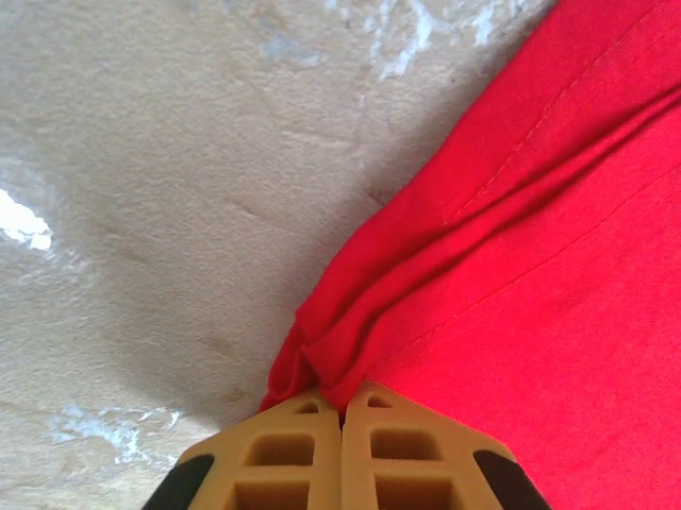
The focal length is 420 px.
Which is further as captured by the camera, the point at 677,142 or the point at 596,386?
the point at 596,386

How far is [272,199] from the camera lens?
0.073m

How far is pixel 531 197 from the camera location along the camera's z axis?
83 millimetres

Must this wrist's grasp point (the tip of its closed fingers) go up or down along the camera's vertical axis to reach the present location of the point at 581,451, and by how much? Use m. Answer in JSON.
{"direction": "down", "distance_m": 0.028}

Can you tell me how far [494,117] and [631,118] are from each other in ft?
0.103

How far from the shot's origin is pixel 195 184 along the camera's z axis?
68 millimetres

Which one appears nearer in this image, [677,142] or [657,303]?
[677,142]

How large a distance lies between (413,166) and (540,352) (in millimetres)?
61

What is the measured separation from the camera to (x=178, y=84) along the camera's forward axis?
6.1 cm

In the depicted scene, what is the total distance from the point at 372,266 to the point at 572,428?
0.300 ft

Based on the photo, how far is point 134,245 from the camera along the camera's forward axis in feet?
0.228

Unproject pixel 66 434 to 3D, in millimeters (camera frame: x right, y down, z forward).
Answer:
(-53, 36, 81)

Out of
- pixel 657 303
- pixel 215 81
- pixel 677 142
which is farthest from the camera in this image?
pixel 657 303

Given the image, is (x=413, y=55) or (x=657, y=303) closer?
(x=413, y=55)

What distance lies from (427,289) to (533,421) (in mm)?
63

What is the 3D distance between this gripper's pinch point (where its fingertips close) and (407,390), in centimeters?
1.6

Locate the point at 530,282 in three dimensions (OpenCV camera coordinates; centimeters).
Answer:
(4.3, 0.7, 9.2)

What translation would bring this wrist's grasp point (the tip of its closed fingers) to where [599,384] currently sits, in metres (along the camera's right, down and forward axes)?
(0.075, 0.004, 0.024)

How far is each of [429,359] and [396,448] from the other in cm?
2.5

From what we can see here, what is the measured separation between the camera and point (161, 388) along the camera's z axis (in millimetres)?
83

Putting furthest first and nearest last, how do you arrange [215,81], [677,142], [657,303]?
1. [657,303]
2. [677,142]
3. [215,81]

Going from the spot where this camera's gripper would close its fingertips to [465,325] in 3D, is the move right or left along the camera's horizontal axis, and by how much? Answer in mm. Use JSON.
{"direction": "right", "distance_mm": 28}

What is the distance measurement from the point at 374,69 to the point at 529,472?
0.125 m

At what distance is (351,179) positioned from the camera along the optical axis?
7.5cm

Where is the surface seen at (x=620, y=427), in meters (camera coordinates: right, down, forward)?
(0.090, 0.055, 0.129)

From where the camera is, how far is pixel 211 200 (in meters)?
0.070

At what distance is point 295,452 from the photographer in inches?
2.85
